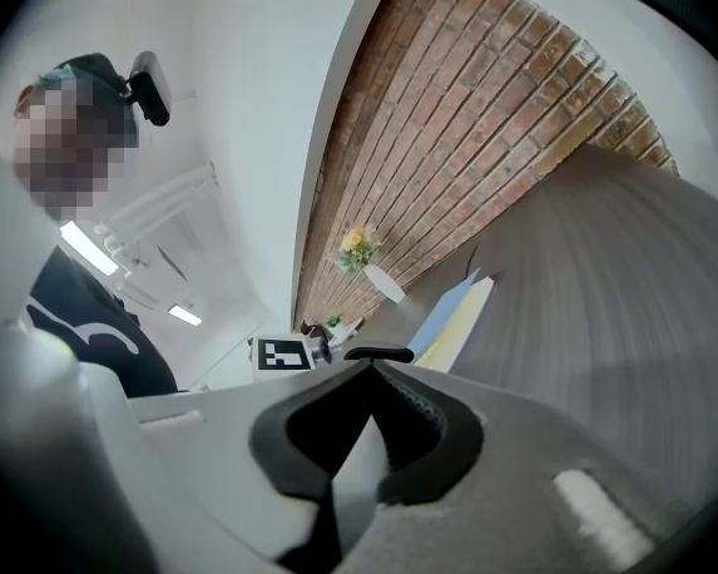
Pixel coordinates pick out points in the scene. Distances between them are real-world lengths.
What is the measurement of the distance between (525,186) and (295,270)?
155.2cm

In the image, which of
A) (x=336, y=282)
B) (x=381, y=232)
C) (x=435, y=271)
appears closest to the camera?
(x=435, y=271)

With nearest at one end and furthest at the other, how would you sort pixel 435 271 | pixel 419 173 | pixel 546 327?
pixel 546 327 < pixel 419 173 < pixel 435 271

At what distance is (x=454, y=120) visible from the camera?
37.0cm

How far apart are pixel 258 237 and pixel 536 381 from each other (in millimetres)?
1905

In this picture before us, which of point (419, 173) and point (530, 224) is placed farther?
point (419, 173)

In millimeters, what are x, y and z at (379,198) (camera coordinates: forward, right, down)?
(715, 79, -358)

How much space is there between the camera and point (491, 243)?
15.33 inches

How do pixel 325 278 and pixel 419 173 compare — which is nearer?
pixel 419 173

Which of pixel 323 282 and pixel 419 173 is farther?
pixel 323 282

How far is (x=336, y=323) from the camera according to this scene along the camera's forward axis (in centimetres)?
157.0

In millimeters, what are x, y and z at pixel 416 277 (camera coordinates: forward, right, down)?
(862, 270, -42)

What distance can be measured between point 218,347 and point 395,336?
5.105m

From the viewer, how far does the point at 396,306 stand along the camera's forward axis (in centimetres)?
78.6

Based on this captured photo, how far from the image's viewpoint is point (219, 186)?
5.142 ft

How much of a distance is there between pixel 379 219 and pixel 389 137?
0.341 metres

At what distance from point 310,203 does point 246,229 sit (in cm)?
121.8

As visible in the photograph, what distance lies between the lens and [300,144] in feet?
1.998

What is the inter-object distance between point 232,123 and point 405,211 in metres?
1.183

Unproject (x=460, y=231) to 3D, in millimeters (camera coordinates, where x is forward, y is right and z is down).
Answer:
(581, 350, -190)

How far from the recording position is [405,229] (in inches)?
28.87

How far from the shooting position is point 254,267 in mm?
2526

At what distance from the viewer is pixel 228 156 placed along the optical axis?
1061mm
